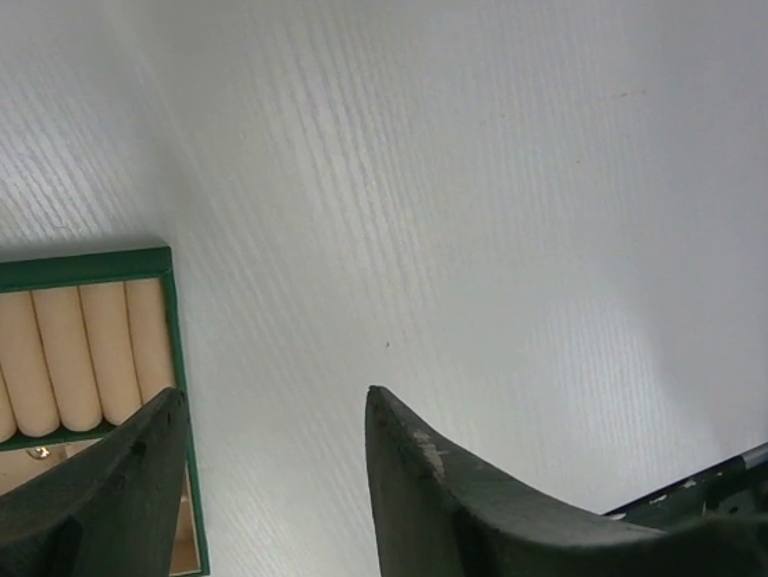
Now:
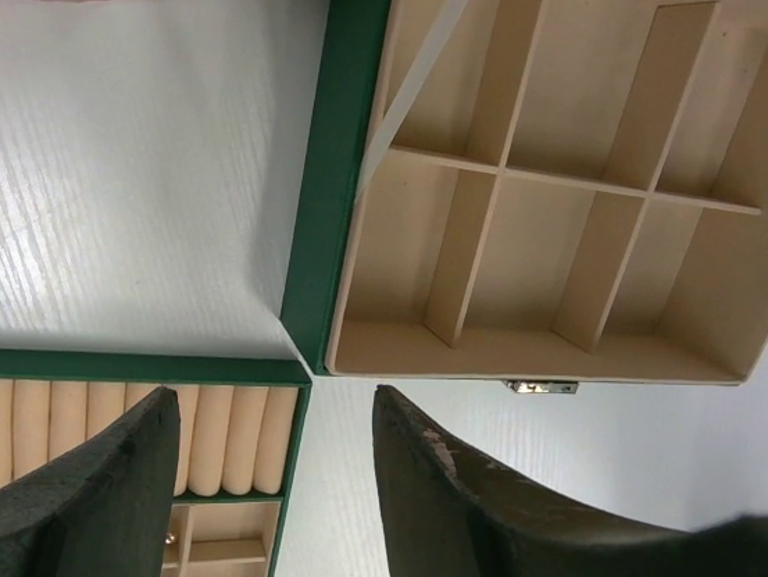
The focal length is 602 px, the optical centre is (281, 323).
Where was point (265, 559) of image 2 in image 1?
[188, 498]
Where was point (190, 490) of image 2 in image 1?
[64, 426]
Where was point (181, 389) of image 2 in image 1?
[7, 299]
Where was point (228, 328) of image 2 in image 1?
[59, 216]
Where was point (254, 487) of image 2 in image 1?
hidden
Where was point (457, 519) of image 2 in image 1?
on the gripper
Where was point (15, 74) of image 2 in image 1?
out of view
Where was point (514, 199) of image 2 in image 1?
out of view
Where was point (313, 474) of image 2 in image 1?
[233, 389]
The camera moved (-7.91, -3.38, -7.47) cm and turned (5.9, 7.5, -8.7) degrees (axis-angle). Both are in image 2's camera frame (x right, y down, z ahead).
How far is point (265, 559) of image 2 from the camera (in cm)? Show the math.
Match in image 1: (188, 498)
Lens distortion: small
Corrected for the turn = (188, 498) rotated by (-5.9, -7.5, 8.7) degrees = (68, 551)
Parallax in x = 68 - 265 = -197 px
Pixels from centre = 68 - 281 = -213 px
Depth = (focal length * move right - pixels from centre * move ahead) / parallax = (602 * (-7.91) - (-213) * (-7.47)) / (-197) = (-4761.82 - 1591.11) / (-197) = -6352.93 / (-197) = 32.2 cm
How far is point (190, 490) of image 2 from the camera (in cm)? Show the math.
Match in image 1: (64, 426)
Lens distortion: small
Corrected for the turn = (64, 426) rotated by (-5.9, -7.5, 8.7) degrees = (-55, 456)
Parallax in x = -55 - 190 = -245 px
Pixels from centre = -55 - 281 = -336 px
Depth = (focal length * move right - pixels from centre * move ahead) / parallax = (602 * (-7.91) - (-336) * (-7.47)) / (-245) = (-4761.82 - 2509.92) / (-245) = -7271.74 / (-245) = 29.7 cm
